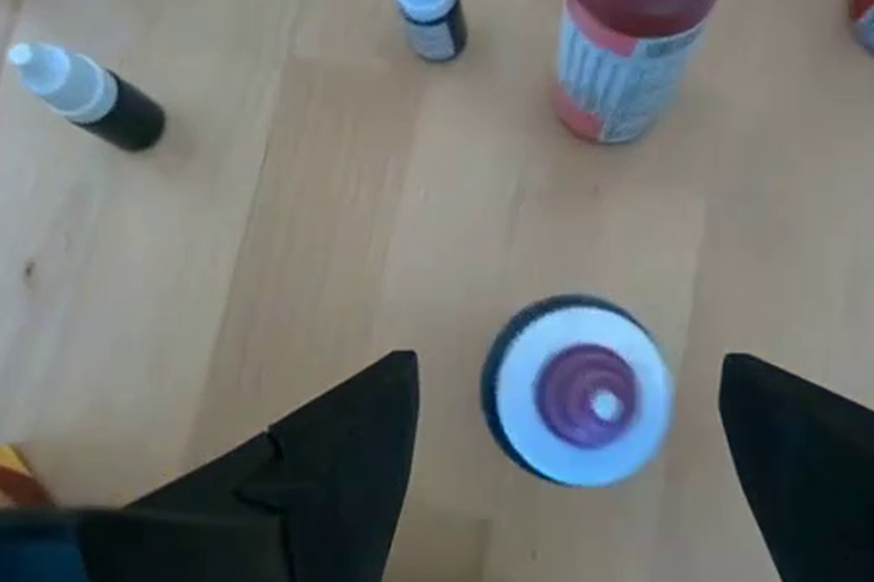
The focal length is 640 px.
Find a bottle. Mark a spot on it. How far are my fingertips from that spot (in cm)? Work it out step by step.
Where the fingertips would meet: pixel (579, 381), depth ≈ 10.9 cm
Bottle: pixel (91, 97), depth ≈ 17.5 cm
Forward = object depth − fingertip depth = 17.5 − 10.9 = 6.6 cm
Right of the fingertips ≈ -12.8 cm
Down from the fingertips ≈ -6.7 cm
Straight-line distance = √(forward² + right² + down²) = √(6.6² + (-12.8)² + (-6.7)²) = 15.9 cm
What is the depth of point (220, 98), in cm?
20.8
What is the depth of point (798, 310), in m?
0.193
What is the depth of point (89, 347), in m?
0.197
